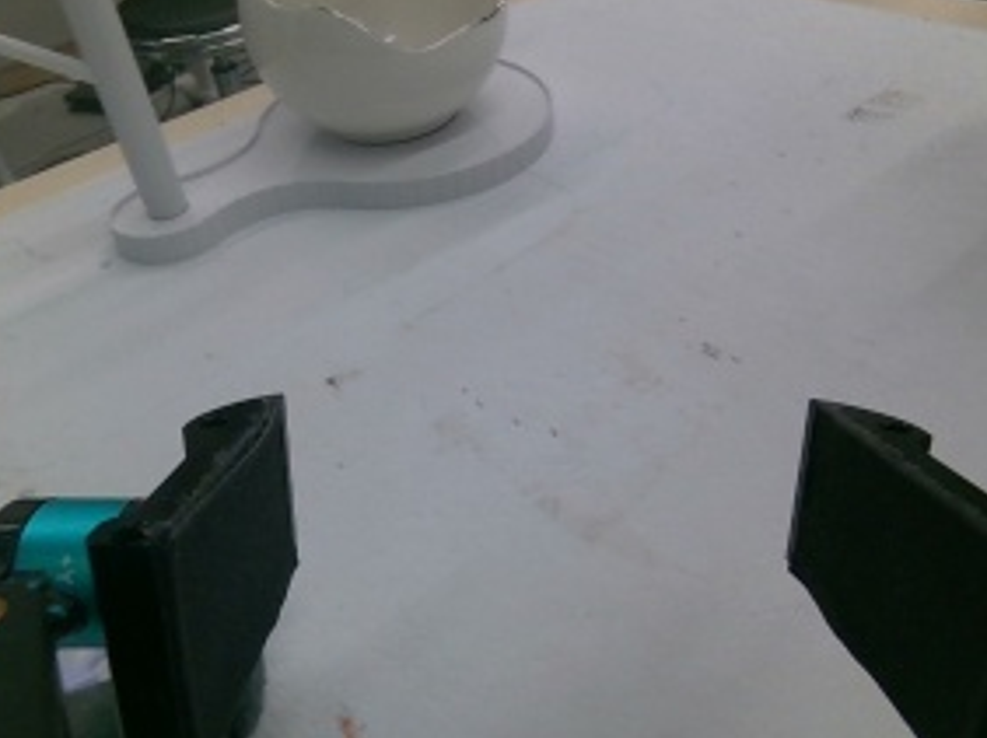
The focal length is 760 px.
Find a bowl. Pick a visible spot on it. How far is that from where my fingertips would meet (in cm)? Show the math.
Where the fingertips would meet: at (538, 451), depth ≈ 11.2 cm
Bowl: at (376, 57), depth ≈ 34.4 cm
Forward = object depth − fingertip depth = 34.4 − 11.2 = 23.2 cm
Right of the fingertips ≈ -5.1 cm
Down from the fingertips ≈ -16.6 cm
Straight-line distance = √(forward² + right² + down²) = √(23.2² + (-5.1)² + (-16.6)²) = 29.0 cm
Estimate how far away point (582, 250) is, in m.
0.343
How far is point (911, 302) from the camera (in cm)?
30.2
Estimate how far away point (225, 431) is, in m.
0.090
